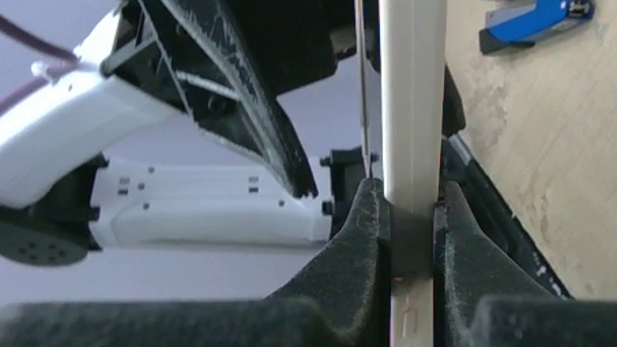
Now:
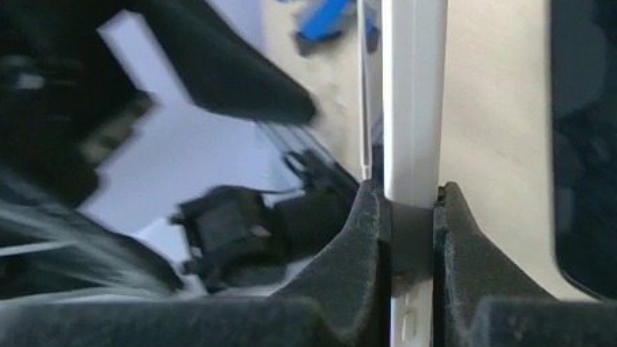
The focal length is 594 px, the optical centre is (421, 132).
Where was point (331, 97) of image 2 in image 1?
[495, 100]
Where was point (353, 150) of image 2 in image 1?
[501, 154]
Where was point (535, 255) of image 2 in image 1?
out of view
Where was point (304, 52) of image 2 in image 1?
[485, 51]
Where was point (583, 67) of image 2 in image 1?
out of view
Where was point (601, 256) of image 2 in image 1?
out of view
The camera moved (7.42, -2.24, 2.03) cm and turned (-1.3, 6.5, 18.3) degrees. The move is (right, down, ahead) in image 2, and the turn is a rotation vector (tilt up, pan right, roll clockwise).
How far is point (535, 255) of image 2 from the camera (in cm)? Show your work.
In image 1: out of view, so can't triangulate
Estimated depth ≈ 33.2 cm
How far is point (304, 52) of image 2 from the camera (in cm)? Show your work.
In image 1: (485, 51)
Lens distortion: small
Corrected for the turn = (485, 51) rotated by (1.3, -6.5, -18.3) degrees = (388, 32)
Shift in x = 388 - 304 = 84 px
Pixels from centre = 388 - 421 = -33 px
Depth = (focal length * move right - pixels from centre * move ahead) / shift = (594 * 7.42 - (-33) * 2.03) / 84 = (4407.48 - (-66.99)) / 84 = 4474.47 / 84 = 53.3 cm
